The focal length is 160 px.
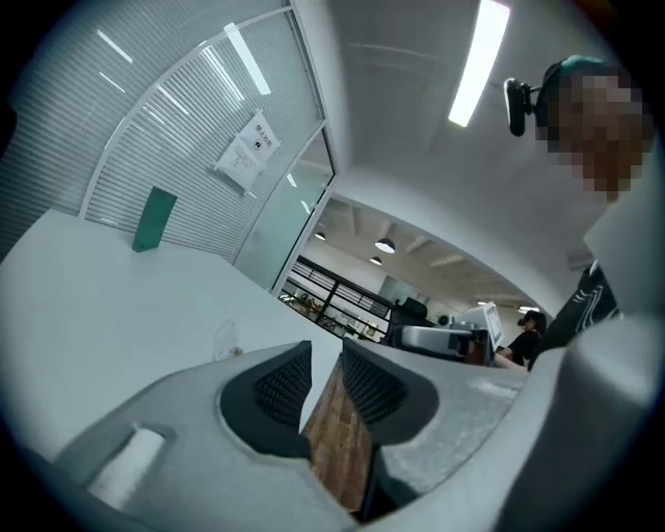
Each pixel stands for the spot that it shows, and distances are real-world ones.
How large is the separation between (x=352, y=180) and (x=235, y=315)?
2.51m

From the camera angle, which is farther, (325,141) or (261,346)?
(325,141)

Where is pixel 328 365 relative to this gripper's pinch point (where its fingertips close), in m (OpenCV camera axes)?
(-0.016, 0.286, 0.358)

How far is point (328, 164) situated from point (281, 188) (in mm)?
1010

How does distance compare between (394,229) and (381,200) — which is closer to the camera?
(381,200)

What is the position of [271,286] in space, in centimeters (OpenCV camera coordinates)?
(-85.4, 32.6, 215.5)

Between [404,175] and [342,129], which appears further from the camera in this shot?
[404,175]

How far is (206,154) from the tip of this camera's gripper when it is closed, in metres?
1.09

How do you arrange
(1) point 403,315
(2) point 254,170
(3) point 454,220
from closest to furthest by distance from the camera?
(2) point 254,170 → (1) point 403,315 → (3) point 454,220

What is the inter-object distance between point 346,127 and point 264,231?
5.664ft

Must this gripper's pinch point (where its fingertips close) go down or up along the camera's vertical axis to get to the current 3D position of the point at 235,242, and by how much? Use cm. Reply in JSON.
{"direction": "up", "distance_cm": 22.4}

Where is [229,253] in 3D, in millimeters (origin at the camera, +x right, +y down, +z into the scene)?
(-825, -86, 1135)

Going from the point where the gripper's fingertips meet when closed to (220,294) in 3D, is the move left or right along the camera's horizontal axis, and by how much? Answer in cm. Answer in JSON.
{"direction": "left", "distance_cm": 45.1}

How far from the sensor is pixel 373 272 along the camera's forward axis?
4539mm

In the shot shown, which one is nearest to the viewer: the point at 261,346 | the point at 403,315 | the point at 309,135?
the point at 261,346

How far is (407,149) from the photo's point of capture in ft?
7.46

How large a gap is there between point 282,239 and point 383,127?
253.9cm

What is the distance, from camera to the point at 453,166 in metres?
2.08

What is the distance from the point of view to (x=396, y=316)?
171.2cm

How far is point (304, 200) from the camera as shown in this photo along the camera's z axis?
1.94 metres

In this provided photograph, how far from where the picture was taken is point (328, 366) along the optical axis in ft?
1.52

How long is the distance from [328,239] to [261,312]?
4381 millimetres

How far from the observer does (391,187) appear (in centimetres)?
221.9

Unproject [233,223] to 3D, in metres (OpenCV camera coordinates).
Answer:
(-0.741, -0.301, 1.057)

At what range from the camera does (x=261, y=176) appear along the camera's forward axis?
1.07 metres

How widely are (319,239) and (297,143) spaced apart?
12.281ft

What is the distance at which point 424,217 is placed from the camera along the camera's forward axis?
6.741 feet
